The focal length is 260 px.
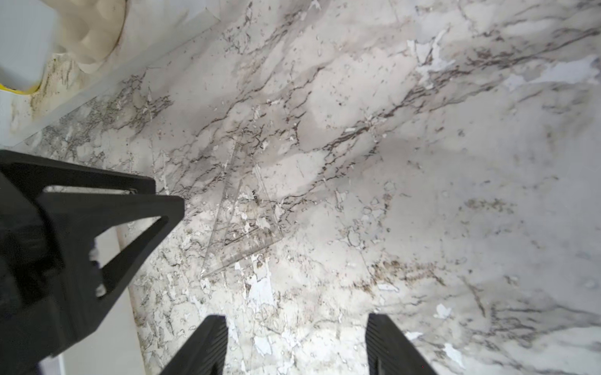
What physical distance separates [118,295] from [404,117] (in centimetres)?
17.4

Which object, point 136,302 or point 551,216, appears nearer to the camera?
point 551,216

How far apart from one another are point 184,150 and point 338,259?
6.36 inches

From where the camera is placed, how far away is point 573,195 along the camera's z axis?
120 mm

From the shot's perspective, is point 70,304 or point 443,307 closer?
point 70,304

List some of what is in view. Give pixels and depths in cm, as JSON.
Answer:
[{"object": "worktop", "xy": [438, 156], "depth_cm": 14.3}]

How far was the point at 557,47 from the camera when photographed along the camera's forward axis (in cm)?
12.3

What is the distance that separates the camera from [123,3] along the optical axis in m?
0.247

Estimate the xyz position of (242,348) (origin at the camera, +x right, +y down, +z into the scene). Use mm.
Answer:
(-44, 113, 194)

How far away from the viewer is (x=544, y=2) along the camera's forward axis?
0.126 metres

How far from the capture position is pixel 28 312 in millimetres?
88

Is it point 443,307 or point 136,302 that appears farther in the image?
point 136,302

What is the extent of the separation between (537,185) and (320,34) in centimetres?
14.5

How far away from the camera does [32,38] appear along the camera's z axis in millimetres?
81

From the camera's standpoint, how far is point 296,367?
0.573 ft

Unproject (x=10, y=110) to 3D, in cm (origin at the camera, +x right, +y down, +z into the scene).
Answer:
(-45.5, -11.3, 38.3)

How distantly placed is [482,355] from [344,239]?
0.084m

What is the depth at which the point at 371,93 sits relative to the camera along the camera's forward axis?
159 mm
